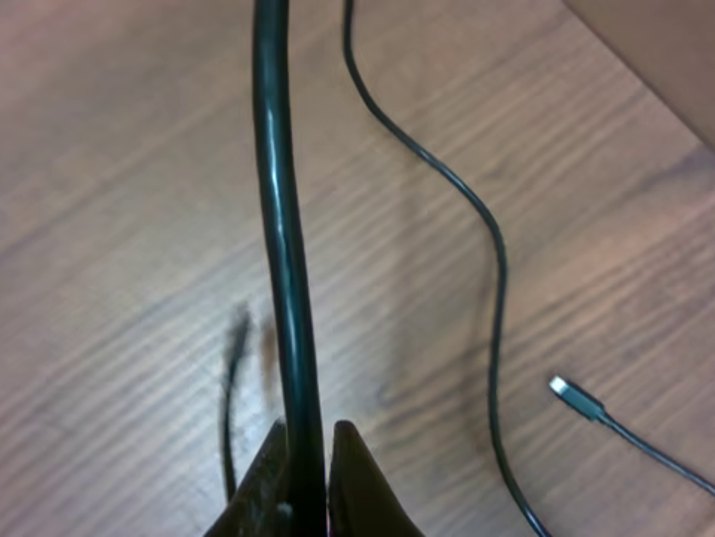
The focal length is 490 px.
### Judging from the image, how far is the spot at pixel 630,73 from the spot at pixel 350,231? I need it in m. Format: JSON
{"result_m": 0.215}

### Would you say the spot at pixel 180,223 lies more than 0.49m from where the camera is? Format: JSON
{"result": false}

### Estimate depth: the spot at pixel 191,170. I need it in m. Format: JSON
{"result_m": 0.304}

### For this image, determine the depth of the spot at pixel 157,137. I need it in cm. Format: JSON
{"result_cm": 30.8}

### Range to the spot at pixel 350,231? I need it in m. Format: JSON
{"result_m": 0.299}

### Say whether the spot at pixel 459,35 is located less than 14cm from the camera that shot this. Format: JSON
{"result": false}

